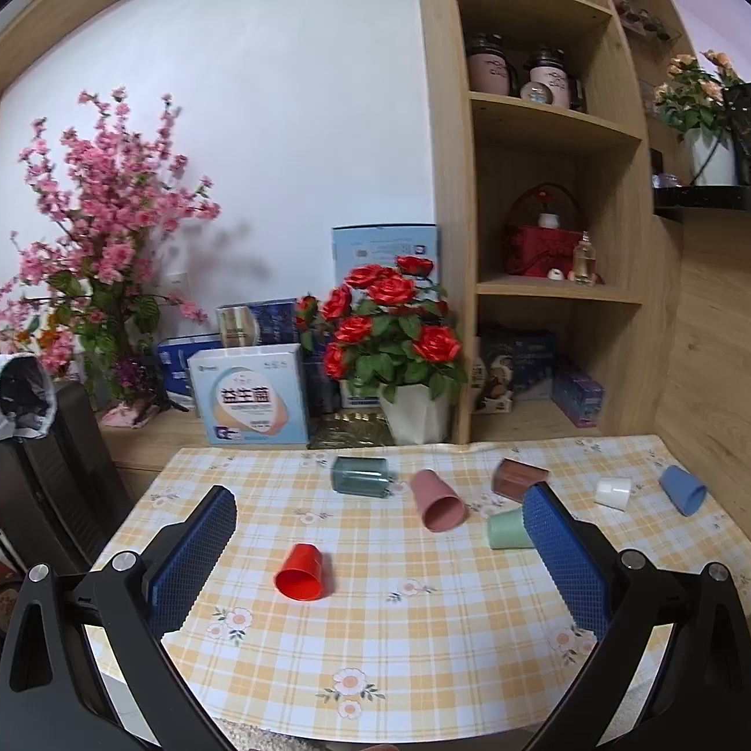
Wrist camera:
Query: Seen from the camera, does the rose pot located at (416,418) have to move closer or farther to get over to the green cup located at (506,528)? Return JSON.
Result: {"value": "closer"}
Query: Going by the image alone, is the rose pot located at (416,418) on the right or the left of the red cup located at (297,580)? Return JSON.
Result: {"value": "right"}
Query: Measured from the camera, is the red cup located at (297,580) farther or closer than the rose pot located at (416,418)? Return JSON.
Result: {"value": "closer"}
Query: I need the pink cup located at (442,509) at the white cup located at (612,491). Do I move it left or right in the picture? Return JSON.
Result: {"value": "right"}
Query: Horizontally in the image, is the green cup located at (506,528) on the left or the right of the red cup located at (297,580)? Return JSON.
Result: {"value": "right"}
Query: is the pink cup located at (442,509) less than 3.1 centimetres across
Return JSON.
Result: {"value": false}
